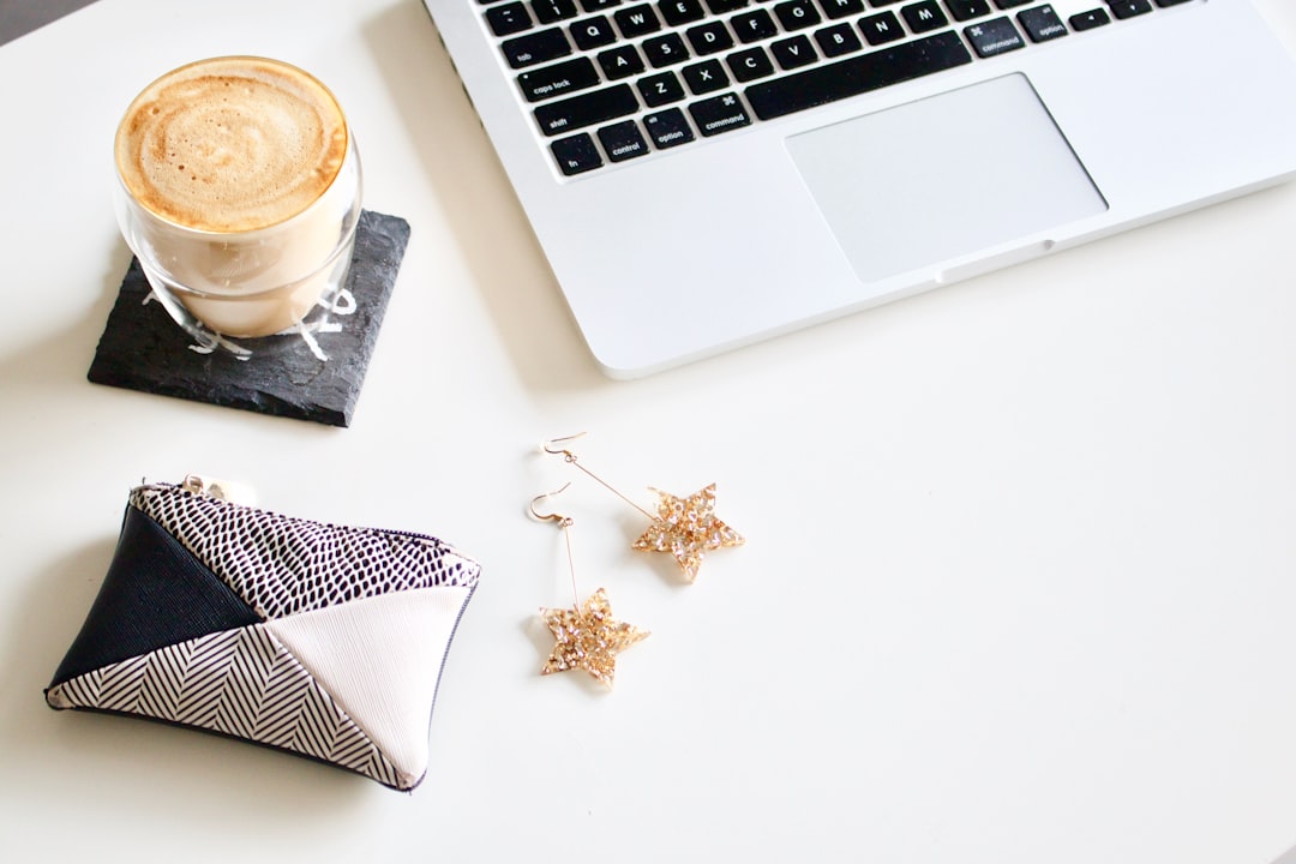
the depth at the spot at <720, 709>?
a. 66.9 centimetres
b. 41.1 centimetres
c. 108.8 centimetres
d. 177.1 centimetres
a
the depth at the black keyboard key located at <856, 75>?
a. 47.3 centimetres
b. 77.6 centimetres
b
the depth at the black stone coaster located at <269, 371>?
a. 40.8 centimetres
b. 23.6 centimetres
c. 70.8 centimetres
c
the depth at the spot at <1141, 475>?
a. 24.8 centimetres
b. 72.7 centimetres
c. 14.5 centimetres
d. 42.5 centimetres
b
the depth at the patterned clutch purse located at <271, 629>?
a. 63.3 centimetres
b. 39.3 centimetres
a
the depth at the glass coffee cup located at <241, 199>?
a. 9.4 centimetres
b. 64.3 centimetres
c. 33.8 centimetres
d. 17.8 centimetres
b
